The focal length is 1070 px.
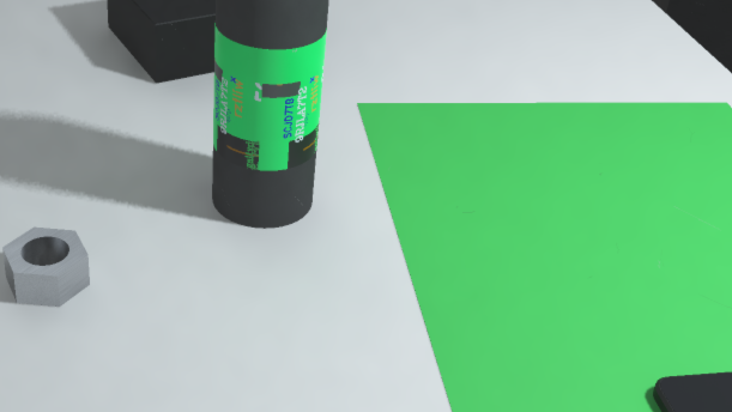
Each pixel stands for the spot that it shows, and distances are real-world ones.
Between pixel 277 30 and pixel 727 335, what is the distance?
286 mm

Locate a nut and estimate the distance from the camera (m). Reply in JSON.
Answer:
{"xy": [49, 278], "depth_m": 0.533}

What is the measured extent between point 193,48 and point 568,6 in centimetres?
34.3

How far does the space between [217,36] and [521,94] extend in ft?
0.937

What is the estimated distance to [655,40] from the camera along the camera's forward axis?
2.861 ft

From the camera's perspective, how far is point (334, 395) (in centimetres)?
51.3

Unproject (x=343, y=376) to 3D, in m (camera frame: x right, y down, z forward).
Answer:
(-0.011, 0.083, 0.524)

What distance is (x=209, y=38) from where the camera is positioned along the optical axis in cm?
74.2

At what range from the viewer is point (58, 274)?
0.533 metres

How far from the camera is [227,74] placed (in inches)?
22.33

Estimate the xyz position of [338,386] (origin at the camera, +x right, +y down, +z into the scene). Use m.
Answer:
(-0.013, 0.087, 0.518)

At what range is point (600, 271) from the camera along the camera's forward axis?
61.3cm

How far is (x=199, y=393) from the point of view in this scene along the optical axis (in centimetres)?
50.5

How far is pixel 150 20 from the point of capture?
719 millimetres

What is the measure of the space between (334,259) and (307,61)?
4.43 inches
